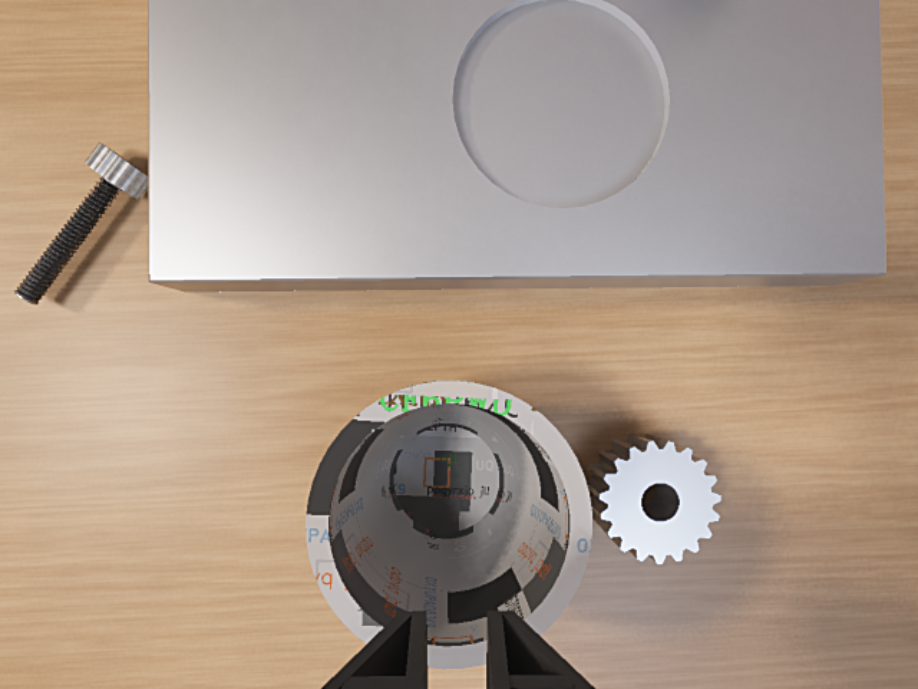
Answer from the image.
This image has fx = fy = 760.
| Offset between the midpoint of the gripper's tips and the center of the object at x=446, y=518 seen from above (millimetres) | 10 |
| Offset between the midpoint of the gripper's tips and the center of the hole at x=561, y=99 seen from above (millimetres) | 99 |
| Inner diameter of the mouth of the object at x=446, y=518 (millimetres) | 42 |
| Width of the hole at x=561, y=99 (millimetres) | 48 |
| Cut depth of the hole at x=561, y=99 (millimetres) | 4 |
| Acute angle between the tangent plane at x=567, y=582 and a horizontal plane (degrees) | 1 |
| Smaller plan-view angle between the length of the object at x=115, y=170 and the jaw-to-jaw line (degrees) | 54 |
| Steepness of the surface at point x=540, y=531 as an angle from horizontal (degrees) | 83 |
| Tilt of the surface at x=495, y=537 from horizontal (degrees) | 74 |
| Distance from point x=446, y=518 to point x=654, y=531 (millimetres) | 49 |
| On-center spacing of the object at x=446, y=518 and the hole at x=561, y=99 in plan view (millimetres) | 89 |
